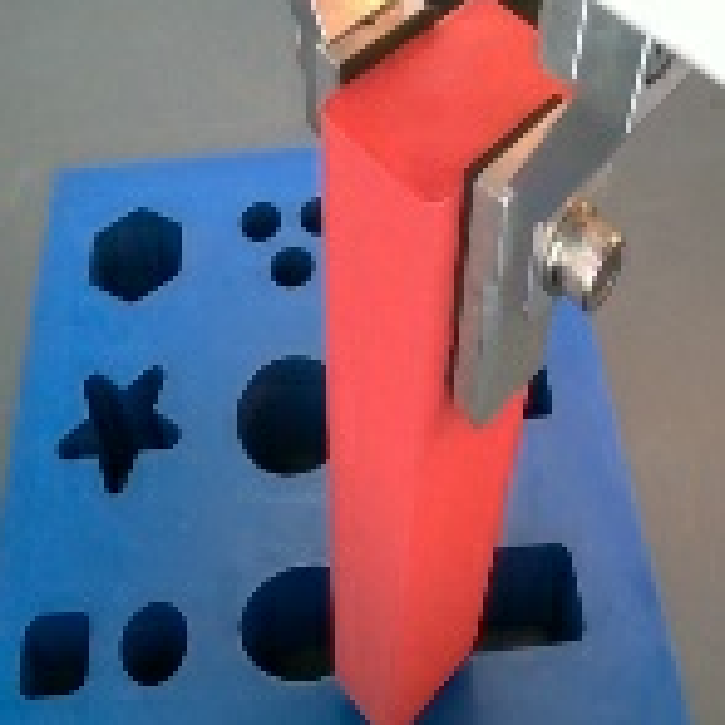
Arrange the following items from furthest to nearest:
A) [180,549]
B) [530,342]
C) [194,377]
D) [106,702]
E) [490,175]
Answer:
[194,377]
[180,549]
[106,702]
[530,342]
[490,175]

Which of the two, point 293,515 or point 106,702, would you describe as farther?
point 293,515

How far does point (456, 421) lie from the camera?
15.5cm

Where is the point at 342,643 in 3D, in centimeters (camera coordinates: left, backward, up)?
(0.6, -21.9, -6.1)

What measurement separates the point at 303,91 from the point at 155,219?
15.4 centimetres

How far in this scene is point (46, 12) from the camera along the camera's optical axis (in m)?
0.524

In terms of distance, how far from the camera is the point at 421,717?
23.9 centimetres

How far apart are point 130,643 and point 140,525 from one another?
0.106ft

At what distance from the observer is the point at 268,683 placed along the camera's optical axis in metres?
0.246

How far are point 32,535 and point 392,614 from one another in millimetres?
153

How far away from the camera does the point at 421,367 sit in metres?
0.138

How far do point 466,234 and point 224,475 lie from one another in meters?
0.180

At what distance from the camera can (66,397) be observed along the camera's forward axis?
0.305 meters

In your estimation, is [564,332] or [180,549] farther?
[564,332]

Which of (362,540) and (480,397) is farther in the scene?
(362,540)

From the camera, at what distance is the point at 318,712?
0.790 feet

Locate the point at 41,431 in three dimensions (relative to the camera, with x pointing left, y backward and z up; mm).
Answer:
(123, -297, -20)

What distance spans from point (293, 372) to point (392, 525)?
15.4 centimetres

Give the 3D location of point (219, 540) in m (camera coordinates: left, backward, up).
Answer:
(0.051, -0.272, -0.047)

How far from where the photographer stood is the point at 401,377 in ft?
0.468

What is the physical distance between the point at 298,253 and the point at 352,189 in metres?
0.215

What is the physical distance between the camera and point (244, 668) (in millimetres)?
248

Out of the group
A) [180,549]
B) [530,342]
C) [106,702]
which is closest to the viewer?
[530,342]
